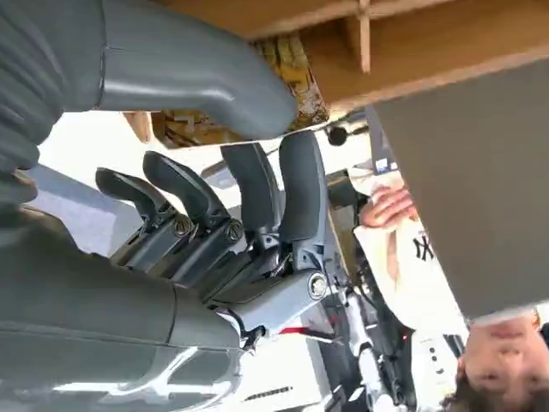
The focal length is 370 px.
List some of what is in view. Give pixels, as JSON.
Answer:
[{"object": "card", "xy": [298, 79]}]

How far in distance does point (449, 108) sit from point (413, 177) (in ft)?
0.267

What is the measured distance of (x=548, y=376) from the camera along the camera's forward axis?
1.932 feet

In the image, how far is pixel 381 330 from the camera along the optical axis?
1.929 metres

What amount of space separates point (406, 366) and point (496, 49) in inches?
76.35

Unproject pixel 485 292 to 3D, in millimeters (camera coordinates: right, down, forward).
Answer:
(143, 58, 243)

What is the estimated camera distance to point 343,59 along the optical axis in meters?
0.170

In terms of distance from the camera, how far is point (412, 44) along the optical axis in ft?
0.551

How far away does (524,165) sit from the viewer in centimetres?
28.0

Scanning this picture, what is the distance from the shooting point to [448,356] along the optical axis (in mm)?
1791

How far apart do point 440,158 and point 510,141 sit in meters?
0.056

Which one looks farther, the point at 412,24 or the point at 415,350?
the point at 415,350

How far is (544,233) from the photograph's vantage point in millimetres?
249

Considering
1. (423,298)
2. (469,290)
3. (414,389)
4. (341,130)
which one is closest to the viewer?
(469,290)

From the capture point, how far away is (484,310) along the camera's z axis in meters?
0.238

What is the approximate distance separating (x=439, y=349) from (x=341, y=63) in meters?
1.983

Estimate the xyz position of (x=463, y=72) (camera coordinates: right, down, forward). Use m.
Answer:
(0.086, -0.061, 0.164)

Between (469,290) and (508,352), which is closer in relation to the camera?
(469,290)
